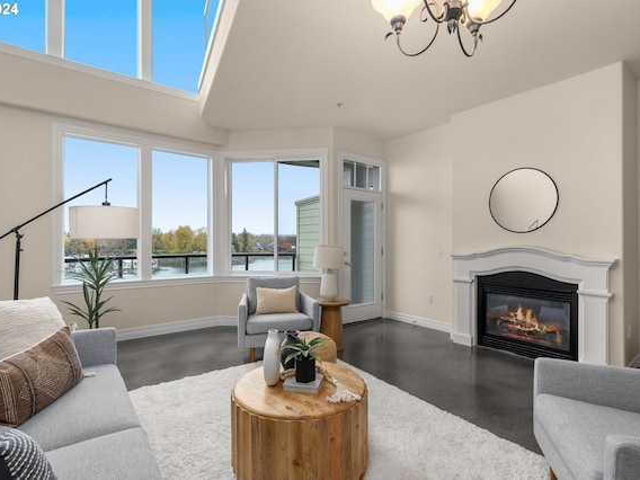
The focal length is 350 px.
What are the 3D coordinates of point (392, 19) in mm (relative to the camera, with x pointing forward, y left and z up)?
(1817, -380, 1146)

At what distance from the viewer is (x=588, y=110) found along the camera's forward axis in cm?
325

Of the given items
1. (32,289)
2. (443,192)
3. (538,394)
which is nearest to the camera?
(538,394)

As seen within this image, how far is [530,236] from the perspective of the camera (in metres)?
3.69

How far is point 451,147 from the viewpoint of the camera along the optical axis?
183 inches

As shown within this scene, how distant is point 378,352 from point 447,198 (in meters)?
2.29

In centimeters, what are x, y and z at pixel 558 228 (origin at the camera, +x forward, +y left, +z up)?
(347, -240, 12)

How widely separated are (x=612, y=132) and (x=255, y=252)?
4339 millimetres

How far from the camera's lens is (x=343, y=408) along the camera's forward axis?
1700 millimetres

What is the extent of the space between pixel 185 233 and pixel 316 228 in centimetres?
184

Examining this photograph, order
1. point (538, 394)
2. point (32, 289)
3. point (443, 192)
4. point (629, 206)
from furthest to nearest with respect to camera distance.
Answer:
point (443, 192), point (32, 289), point (629, 206), point (538, 394)

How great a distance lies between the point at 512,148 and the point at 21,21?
18.0 ft

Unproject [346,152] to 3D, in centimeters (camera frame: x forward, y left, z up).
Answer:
(513, -39, 128)

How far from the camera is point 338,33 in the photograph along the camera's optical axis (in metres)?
2.77

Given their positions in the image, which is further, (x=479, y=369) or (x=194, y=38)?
(x=194, y=38)

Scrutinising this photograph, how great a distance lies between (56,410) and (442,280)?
428 centimetres

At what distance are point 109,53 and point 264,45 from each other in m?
2.53

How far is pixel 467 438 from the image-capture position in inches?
83.2

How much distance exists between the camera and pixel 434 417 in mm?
2371

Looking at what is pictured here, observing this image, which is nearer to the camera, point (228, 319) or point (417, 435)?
point (417, 435)

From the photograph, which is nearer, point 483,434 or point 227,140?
point 483,434

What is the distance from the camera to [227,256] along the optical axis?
5.17 meters

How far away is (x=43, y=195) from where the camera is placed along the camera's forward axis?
3935 mm
